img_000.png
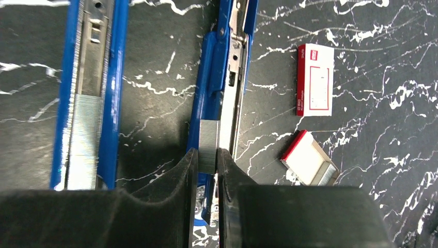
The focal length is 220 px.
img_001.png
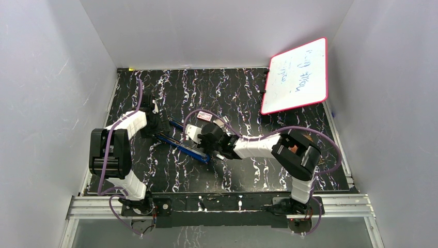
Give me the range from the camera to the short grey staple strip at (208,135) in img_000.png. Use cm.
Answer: 14.8cm
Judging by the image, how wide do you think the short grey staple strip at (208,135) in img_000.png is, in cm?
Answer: 1.2cm
